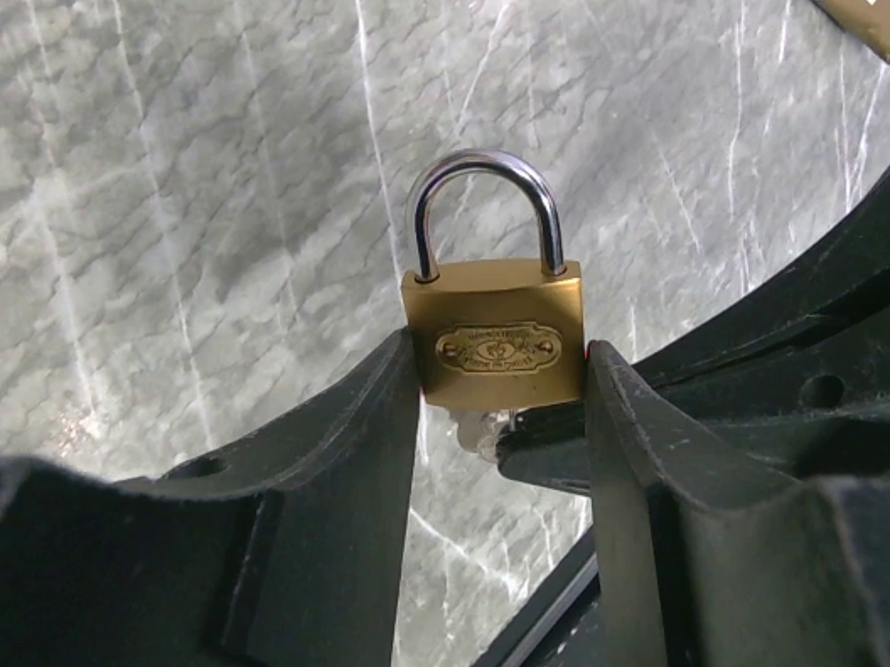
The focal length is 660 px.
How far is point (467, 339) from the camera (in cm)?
13.6
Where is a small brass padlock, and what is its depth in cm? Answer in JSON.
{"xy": [496, 327], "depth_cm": 13.4}
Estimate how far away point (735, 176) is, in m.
0.385
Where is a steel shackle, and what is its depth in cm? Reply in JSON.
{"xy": [474, 160], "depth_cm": 12.3}
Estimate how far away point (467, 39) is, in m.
0.259
